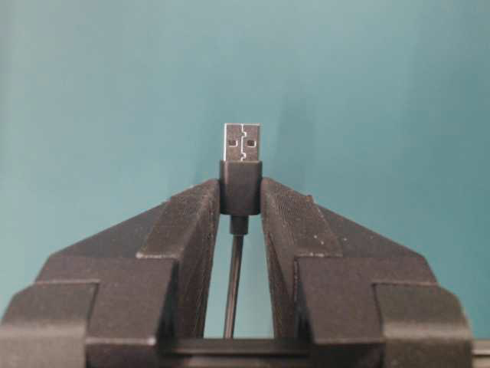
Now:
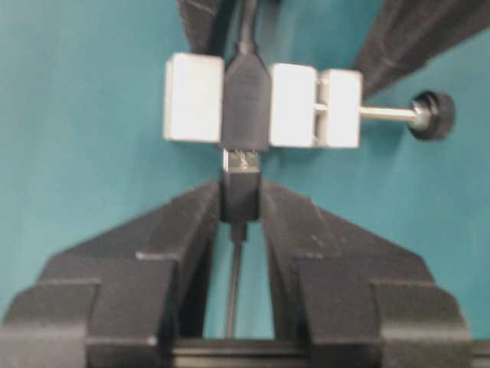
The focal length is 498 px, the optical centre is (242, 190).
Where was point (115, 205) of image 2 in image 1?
out of view
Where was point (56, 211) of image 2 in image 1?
out of view
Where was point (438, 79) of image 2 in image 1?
out of view
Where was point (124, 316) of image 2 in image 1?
on the gripper
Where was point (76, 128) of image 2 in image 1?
out of view
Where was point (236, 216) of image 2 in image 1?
moved
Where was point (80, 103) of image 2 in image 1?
out of view
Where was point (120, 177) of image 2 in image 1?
out of view
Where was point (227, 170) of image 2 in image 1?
moved
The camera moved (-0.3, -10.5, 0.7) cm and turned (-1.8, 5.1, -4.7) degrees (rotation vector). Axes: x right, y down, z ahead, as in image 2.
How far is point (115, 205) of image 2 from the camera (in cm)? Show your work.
Same point in image 1: out of view, so can't triangulate
Depth by eye ≈ 18.3 cm
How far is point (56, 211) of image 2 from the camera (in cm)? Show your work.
Same point in image 1: out of view, so can't triangulate
Depth by eye ≈ 17.9 cm
